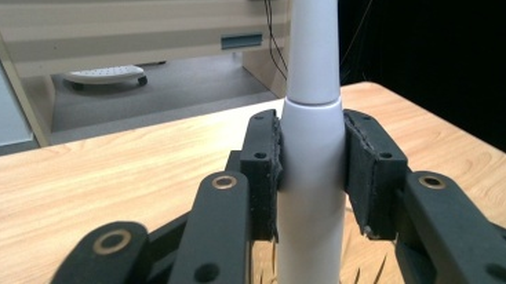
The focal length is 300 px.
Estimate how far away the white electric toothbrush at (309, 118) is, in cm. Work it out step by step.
Real span ≈ 1.9 cm
Edges: (282, 118), (343, 119)
Span in pixels = √((343 − 282)² + (119 − 118)²) = 61 px
Depth = focal length × real span / span in pixels = 300 × 1.9 / 61 = 9.3 cm
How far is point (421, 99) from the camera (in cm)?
129.1
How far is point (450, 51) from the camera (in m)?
1.13
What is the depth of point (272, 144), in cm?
8.5
